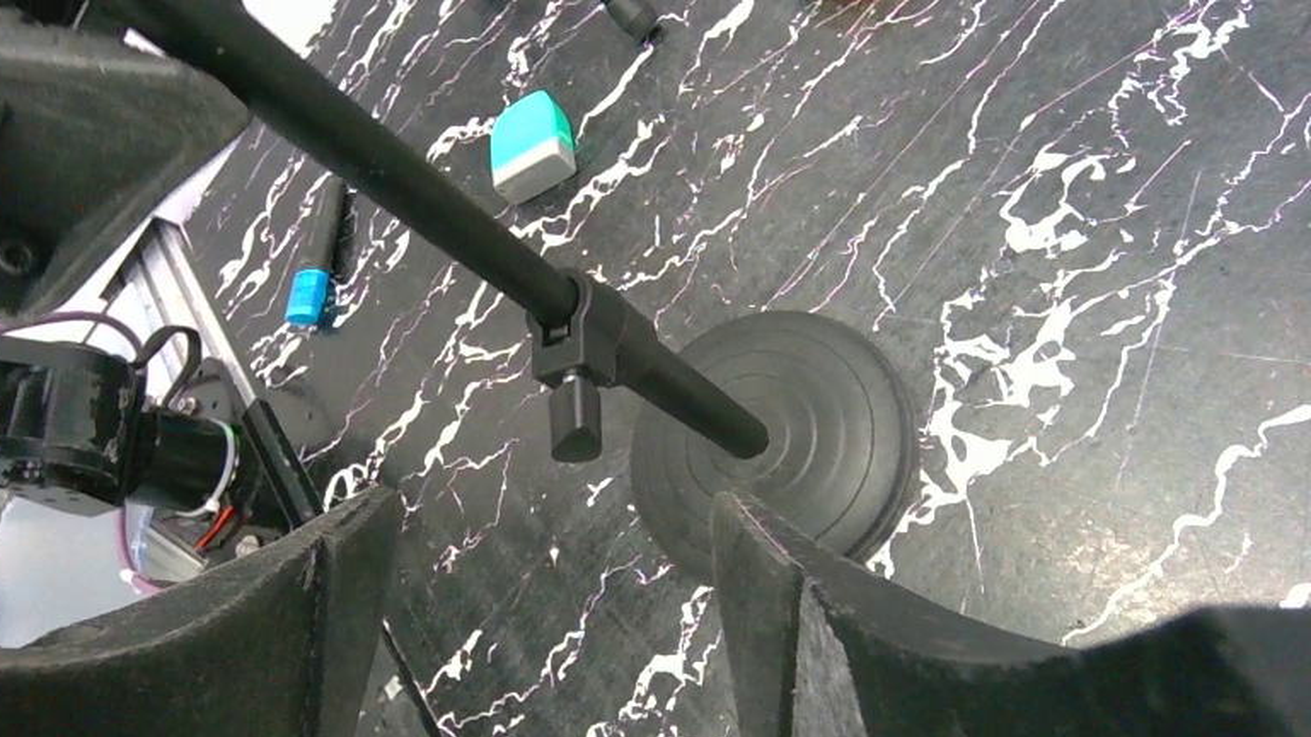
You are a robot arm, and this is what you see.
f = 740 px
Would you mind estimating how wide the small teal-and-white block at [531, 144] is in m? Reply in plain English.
The small teal-and-white block at [531, 144] is roughly 0.047 m across.

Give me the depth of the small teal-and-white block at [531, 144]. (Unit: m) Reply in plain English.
Looking through the camera, the small teal-and-white block at [531, 144] is about 0.388 m away.

